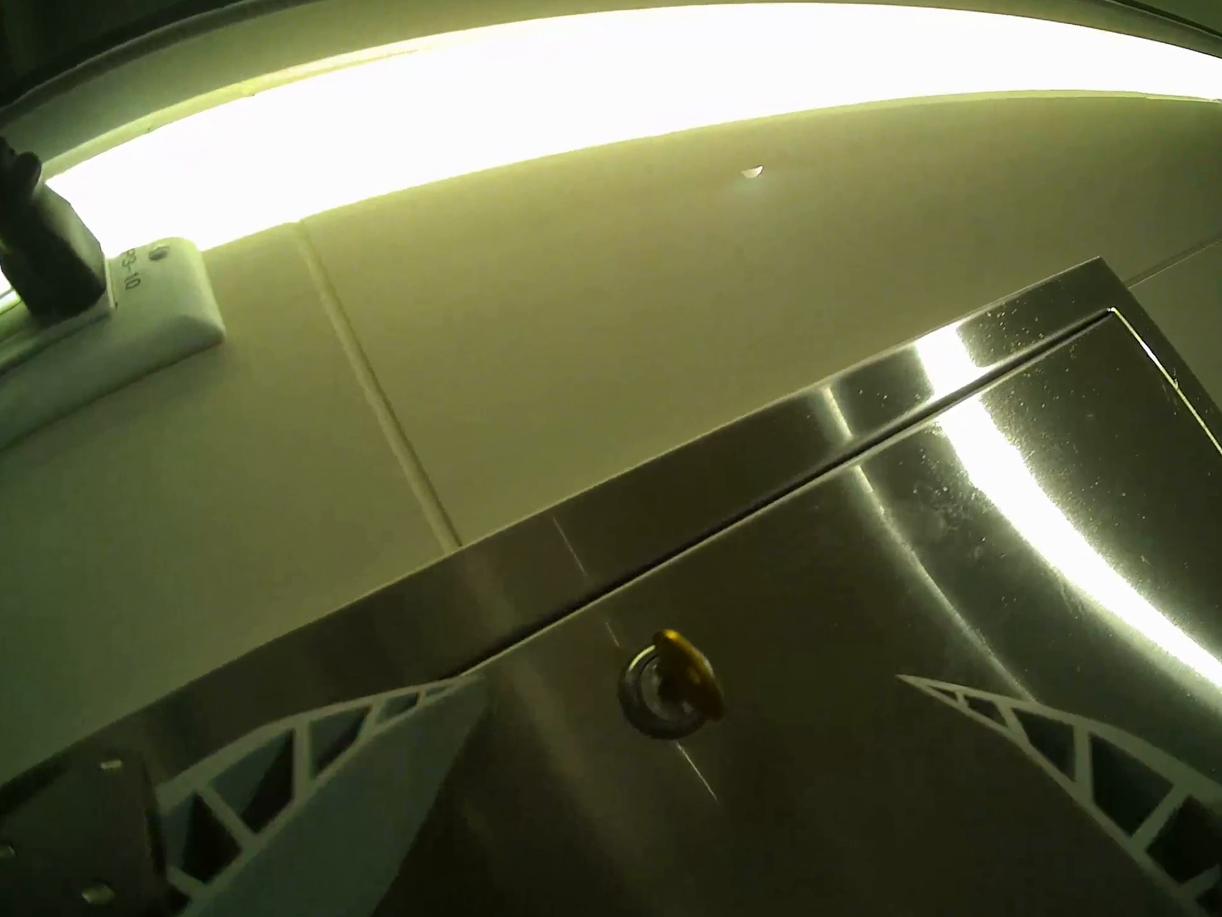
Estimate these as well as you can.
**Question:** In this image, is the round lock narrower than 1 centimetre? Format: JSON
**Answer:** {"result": false}

